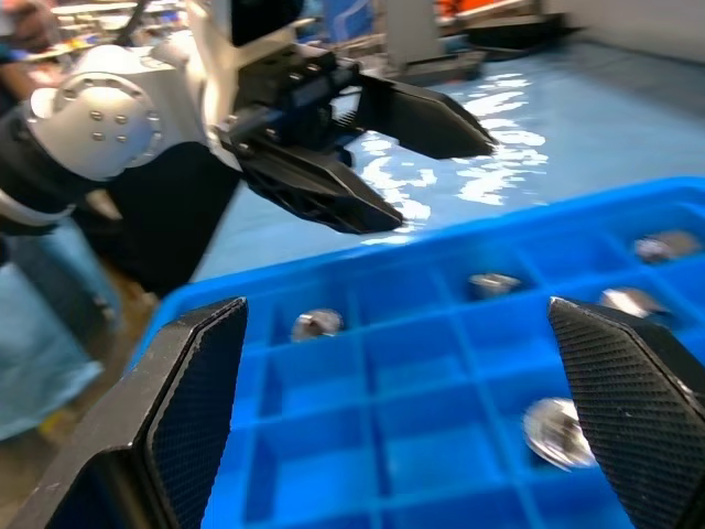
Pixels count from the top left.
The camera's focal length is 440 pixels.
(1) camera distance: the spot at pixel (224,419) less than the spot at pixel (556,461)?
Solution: Yes.
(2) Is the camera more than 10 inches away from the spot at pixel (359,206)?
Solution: No.
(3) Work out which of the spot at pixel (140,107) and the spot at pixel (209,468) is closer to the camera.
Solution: I'd say the spot at pixel (209,468).
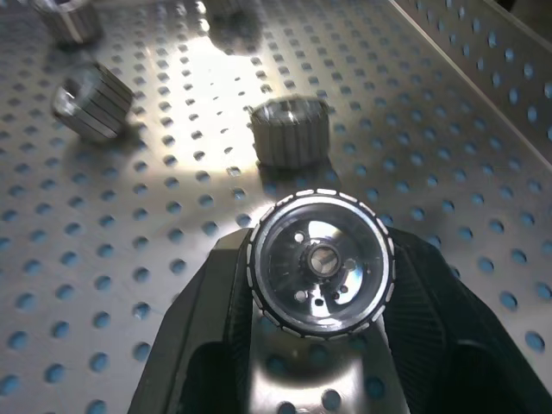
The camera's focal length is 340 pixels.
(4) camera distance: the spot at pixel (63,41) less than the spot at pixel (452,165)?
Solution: No.
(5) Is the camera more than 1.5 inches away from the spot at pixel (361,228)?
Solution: Yes.
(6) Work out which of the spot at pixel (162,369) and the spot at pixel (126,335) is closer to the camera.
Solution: I'd say the spot at pixel (162,369).
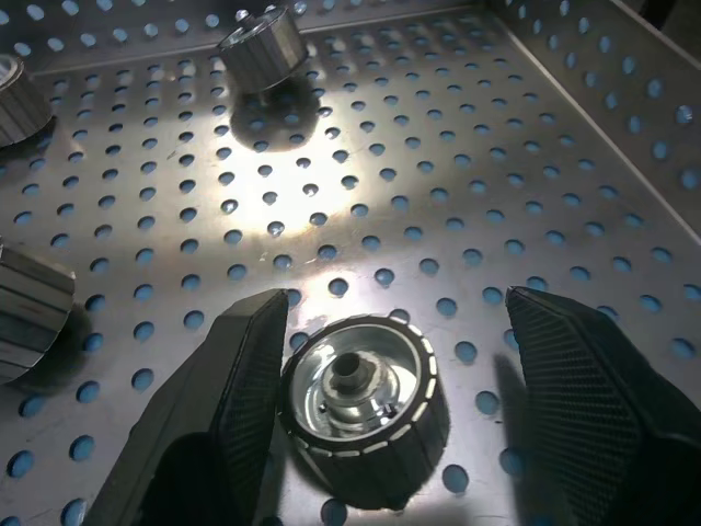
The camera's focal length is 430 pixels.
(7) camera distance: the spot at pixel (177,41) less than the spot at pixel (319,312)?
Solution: No.
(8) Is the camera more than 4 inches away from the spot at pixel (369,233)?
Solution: Yes.
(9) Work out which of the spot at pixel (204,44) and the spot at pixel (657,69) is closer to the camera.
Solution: I'd say the spot at pixel (657,69).
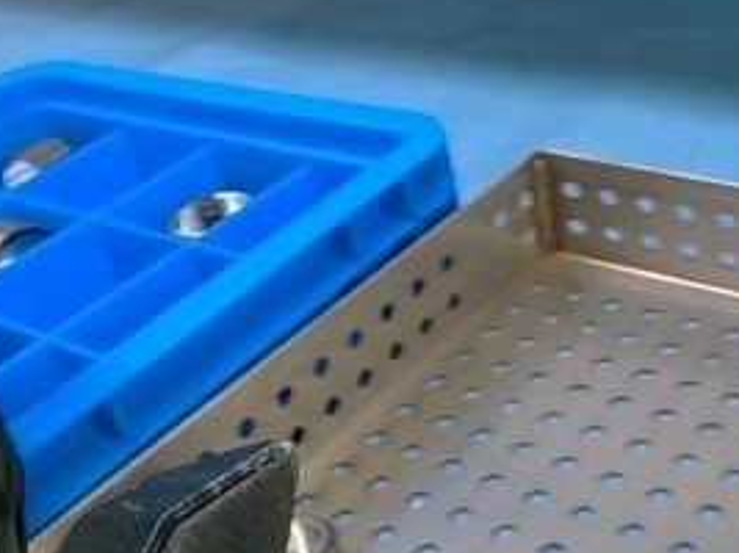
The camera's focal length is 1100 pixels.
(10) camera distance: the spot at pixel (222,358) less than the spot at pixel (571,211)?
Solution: Yes.
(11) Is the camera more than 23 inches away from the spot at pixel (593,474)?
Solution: No.
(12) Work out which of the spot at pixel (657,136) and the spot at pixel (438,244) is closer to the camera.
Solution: I'd say the spot at pixel (438,244).
